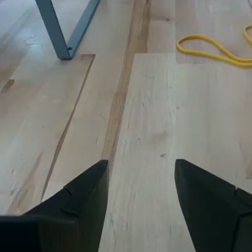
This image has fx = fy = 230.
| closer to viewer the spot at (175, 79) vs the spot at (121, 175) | the spot at (121, 175) |
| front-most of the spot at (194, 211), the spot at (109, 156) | the spot at (194, 211) |
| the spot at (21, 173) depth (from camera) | 165 mm |
